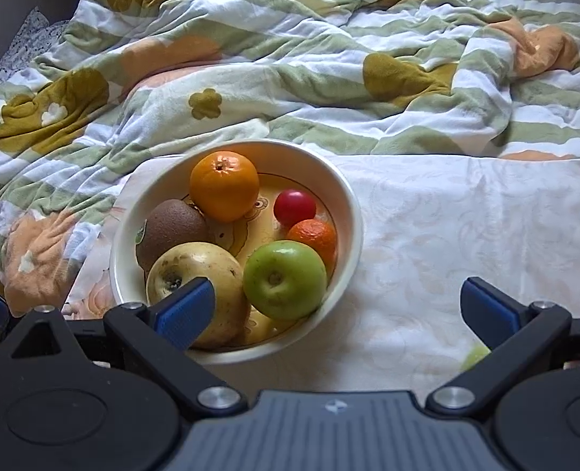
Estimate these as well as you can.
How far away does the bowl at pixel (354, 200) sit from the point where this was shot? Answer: 28.4 centimeters
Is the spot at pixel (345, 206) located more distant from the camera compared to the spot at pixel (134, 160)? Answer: No
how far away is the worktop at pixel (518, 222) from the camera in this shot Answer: 28.3 centimeters
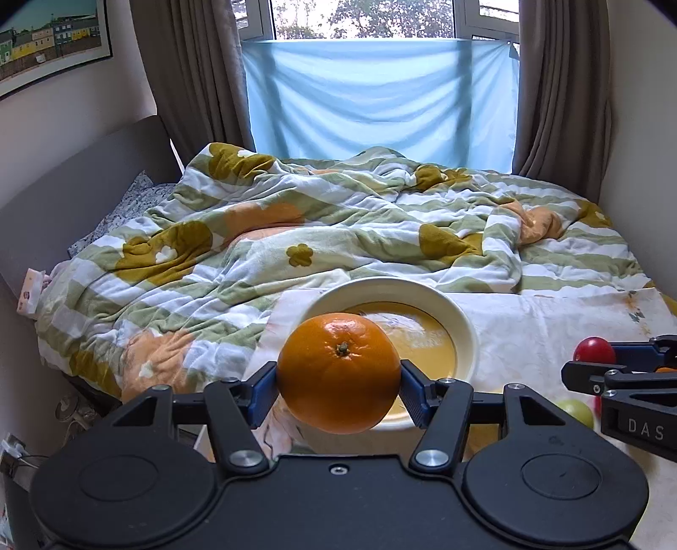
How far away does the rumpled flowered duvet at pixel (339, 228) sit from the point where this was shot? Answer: 77.5 centimeters
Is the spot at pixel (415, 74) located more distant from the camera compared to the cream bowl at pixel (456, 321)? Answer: Yes
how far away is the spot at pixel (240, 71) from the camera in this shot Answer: 106.0 centimeters
